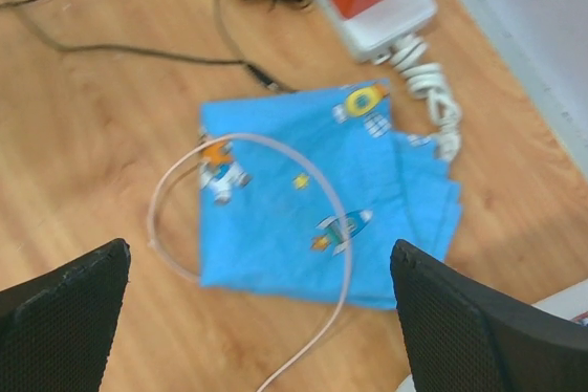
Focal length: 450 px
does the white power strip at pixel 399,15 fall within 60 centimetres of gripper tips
Yes.
